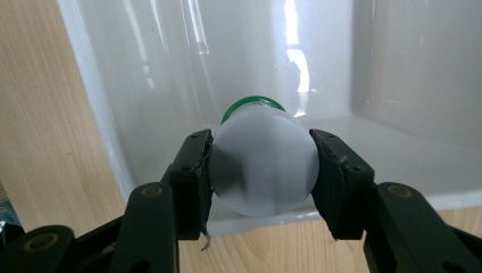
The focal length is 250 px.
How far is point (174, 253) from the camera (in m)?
0.05
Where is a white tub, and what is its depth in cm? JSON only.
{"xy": [367, 65], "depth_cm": 20.9}
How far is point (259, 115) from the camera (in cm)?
8.4
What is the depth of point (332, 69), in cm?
21.0
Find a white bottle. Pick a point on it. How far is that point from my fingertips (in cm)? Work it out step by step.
Where the fingertips would meet: at (260, 150), depth ≈ 11.2 cm
White bottle: at (263, 158), depth ≈ 8.7 cm
Ahead = object depth − fingertip depth = 8.7 − 11.2 = -2.5 cm
Right of the fingertips ≈ -0.1 cm
Down from the fingertips ≈ 0.1 cm
Straight-line distance = √(ahead² + right² + down²) = √((-2.5)² + (-0.1)² + 0.1²) = 2.5 cm
